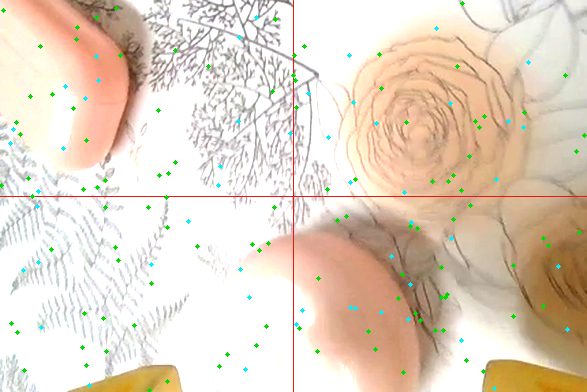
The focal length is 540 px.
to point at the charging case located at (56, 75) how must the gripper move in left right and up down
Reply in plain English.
Shift 7.5 centimeters to the left and 3.7 centimeters up.
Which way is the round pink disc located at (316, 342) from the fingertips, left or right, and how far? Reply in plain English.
It comes to 0.3 centimeters to the left.
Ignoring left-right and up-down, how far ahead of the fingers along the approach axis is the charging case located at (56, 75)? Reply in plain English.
Still 7.6 centimeters.
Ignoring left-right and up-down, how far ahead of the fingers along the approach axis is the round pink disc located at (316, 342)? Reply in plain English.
1.3 centimeters ahead.
